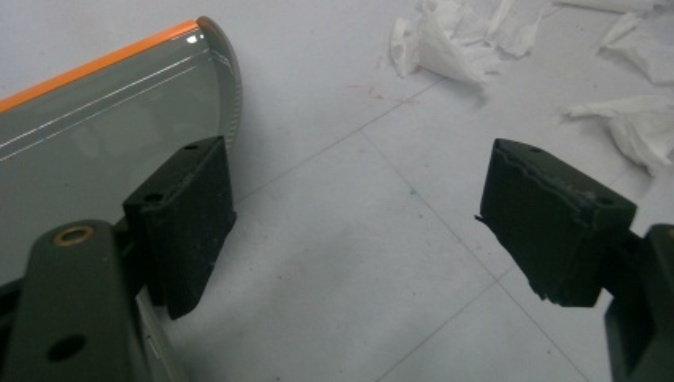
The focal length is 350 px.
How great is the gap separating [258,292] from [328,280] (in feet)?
0.095

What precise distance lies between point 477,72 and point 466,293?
114 mm

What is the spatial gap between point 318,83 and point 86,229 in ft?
0.467

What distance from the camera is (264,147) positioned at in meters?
0.172

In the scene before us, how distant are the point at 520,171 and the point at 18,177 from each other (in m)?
0.216

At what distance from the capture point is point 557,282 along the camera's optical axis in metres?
0.076

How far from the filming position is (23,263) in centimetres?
14.8

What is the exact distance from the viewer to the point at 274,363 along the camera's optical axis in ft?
0.422

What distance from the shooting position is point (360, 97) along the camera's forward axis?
18.4 cm

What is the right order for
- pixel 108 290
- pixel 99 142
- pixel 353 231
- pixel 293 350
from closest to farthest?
1. pixel 108 290
2. pixel 293 350
3. pixel 353 231
4. pixel 99 142

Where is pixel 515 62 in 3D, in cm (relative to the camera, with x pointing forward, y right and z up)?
(19.1, 10.0, 7.2)

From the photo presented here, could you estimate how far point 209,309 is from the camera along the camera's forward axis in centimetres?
13.8

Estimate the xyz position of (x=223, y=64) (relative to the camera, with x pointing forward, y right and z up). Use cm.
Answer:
(18.9, -6.3, 7.0)

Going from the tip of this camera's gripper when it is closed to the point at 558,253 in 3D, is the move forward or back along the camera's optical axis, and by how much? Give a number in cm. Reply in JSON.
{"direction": "back", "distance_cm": 3.2}

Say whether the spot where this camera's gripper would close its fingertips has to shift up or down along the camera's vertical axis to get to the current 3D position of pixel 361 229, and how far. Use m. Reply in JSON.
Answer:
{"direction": "down", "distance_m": 0.022}

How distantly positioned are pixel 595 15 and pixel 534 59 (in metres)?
0.055

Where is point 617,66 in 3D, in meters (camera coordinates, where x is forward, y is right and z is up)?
(0.187, 0.153, 0.068)

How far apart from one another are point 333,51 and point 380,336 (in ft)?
0.504

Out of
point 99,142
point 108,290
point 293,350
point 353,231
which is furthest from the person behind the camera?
point 99,142

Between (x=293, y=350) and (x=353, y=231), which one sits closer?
(x=293, y=350)

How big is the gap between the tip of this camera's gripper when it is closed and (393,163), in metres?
0.063

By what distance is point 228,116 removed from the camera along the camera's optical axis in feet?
0.559

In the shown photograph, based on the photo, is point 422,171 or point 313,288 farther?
point 422,171

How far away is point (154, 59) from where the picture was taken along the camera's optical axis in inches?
7.69

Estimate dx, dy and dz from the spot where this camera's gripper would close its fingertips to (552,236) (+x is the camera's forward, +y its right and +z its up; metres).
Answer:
(-0.031, 0.044, -0.015)

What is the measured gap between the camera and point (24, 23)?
0.707ft

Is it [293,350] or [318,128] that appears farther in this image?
[318,128]
